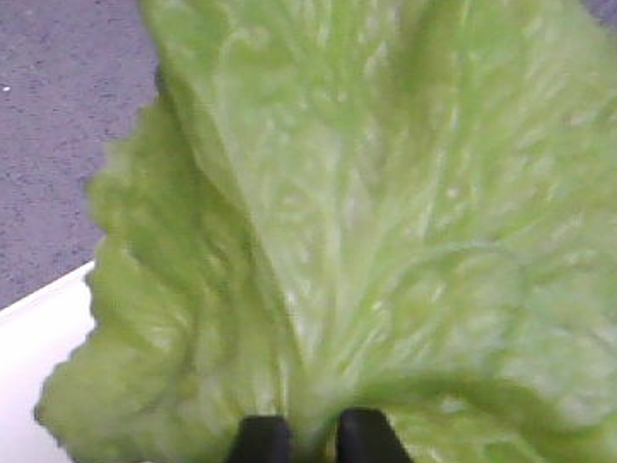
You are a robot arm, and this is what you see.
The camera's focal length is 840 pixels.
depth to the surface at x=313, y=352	12 cm
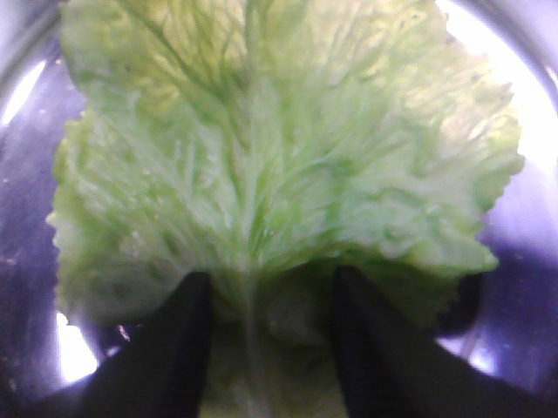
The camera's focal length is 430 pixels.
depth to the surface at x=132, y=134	10 cm
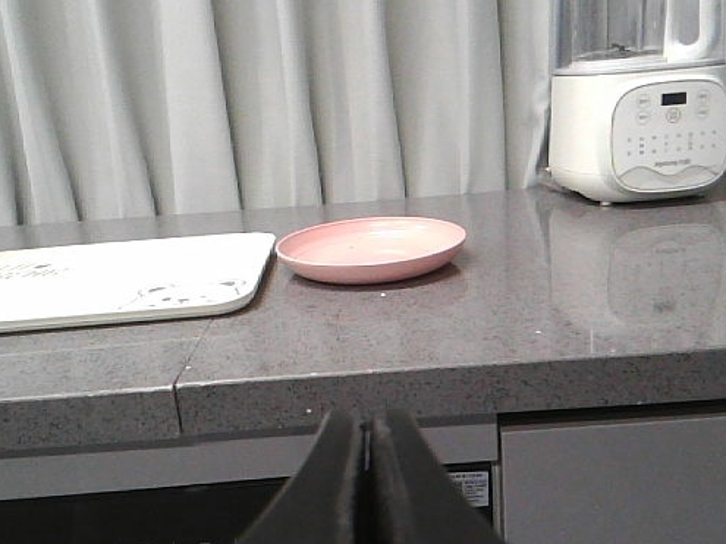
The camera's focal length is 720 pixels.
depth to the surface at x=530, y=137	111 cm
